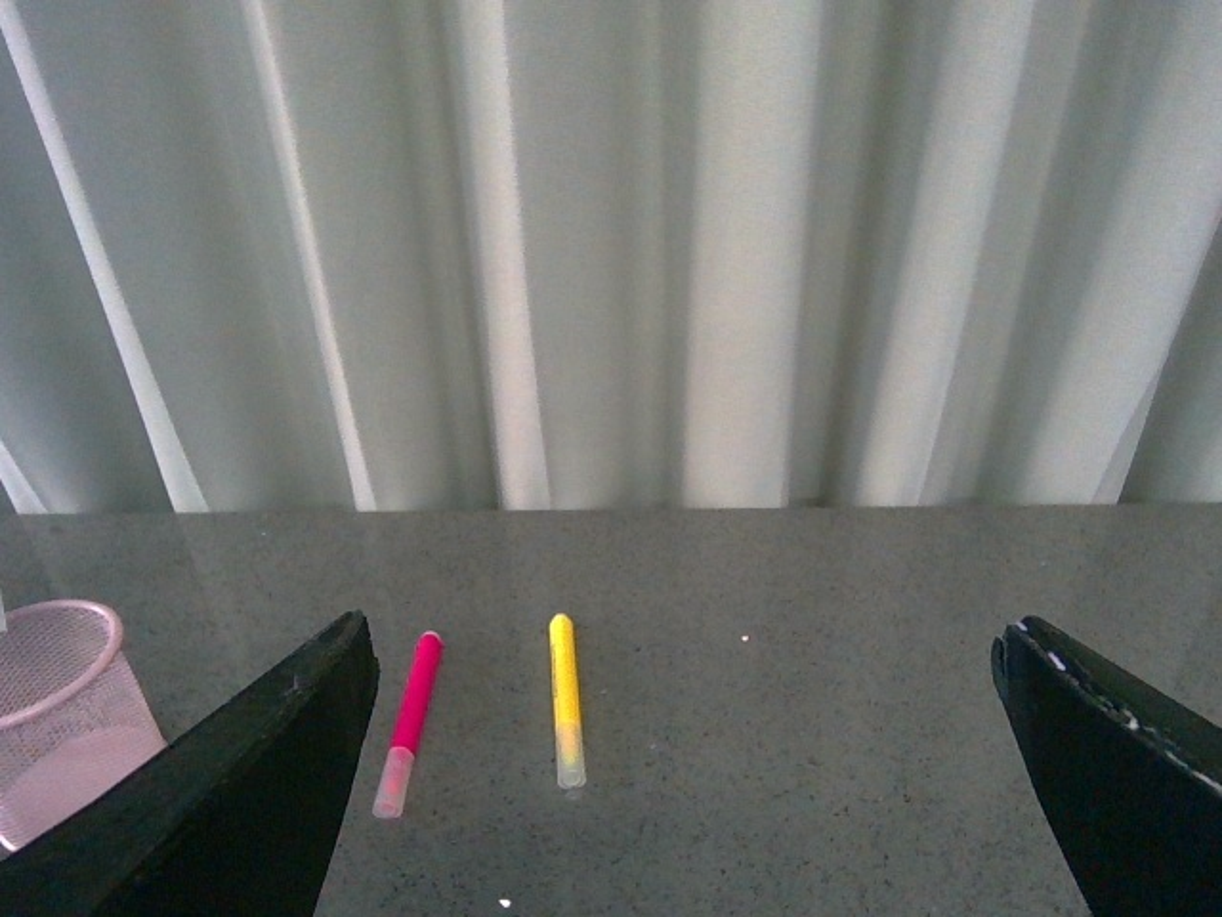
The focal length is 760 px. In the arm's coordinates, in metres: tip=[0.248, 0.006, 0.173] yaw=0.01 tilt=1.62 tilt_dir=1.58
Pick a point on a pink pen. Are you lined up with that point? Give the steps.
Pink pen: at (405, 740)
Spot straight below the gripper: below the image
Gap right in the image ≈ -0.134 m
Gap up in the image ≈ 0.236 m
Image right, in the arm's axes = (cos(yaw), sin(yaw)) = (cos(0.01), sin(0.01)) = (1.000, 0.010)
Image up, in the arm's axes = (-sin(yaw), cos(yaw)) = (-0.010, 1.000)
Move = gap right × image right + gap up × image up = -0.134 × (1.000, 0.010) + 0.236 × (-0.010, 1.000) = (-0.136, 0.235) m
New position = tip + move = (0.248, 0.006) + (-0.136, 0.235) = (0.112, 0.241) m
Length of the move = √((-0.136)² + 0.235²) = 0.272 m
Lined up (within 0.02 m)? 0.272 ≥ 0.02, so no
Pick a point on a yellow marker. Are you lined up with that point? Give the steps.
Yellow marker: at (566, 702)
Spot straight below the gripper: below the image
Gap right in the image ≈ -0.043 m
Gap up in the image ≈ 0.264 m
Image right, in the arm's axes = (cos(yaw), sin(yaw)) = (cos(0.01), sin(0.01)) = (1.000, 0.010)
Image up, in the arm's axes = (-sin(yaw), cos(yaw)) = (-0.010, 1.000)
Move = gap right × image right + gap up × image up = -0.043 × (1.000, 0.010) + 0.264 × (-0.010, 1.000) = (-0.046, 0.264) m
New position = tip + move = (0.248, 0.006) + (-0.046, 0.264) = (0.202, 0.270) m
Length of the move = √((-0.046)² + 0.264²) = 0.268 m
Lined up (within 0.02 m)? 0.268 ≥ 0.02, so no
